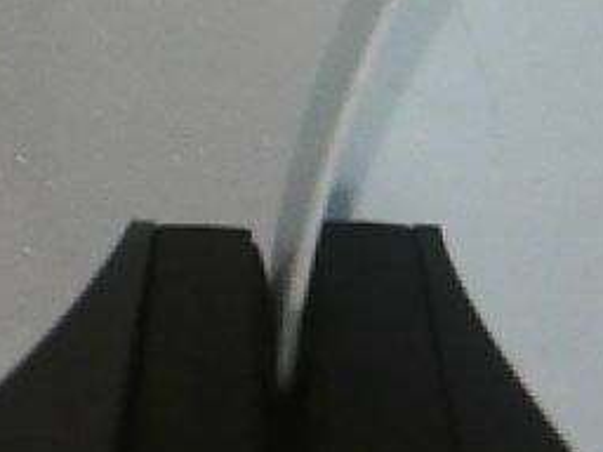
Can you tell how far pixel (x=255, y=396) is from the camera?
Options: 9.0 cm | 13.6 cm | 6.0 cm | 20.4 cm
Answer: 9.0 cm
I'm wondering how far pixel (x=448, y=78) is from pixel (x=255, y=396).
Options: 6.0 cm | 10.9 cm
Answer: 6.0 cm
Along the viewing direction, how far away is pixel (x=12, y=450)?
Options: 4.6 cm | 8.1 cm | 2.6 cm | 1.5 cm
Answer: 8.1 cm
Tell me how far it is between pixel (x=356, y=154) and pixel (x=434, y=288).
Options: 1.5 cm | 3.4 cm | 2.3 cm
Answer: 3.4 cm
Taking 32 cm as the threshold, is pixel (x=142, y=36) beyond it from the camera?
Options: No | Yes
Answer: No
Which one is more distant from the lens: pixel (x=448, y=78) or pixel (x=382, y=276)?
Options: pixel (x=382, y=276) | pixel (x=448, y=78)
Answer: pixel (x=448, y=78)
